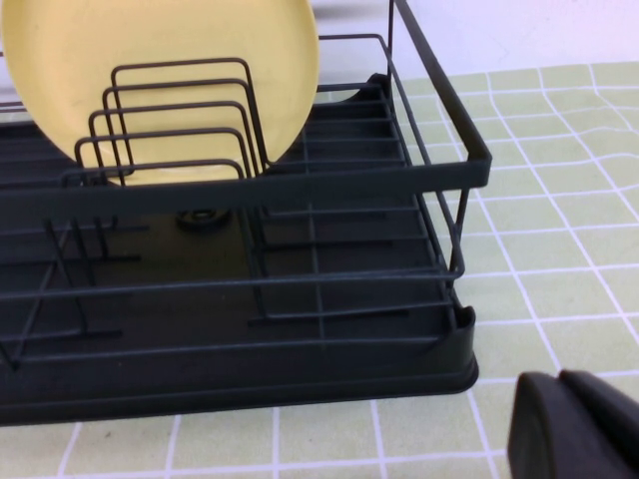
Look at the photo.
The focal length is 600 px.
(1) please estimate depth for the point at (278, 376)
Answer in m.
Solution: 0.329
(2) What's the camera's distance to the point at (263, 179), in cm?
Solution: 25.0
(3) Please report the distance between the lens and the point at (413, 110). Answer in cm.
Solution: 61.3
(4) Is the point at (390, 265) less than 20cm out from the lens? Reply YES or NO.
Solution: NO
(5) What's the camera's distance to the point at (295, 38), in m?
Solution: 0.414
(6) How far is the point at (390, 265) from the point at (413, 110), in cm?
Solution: 26.1
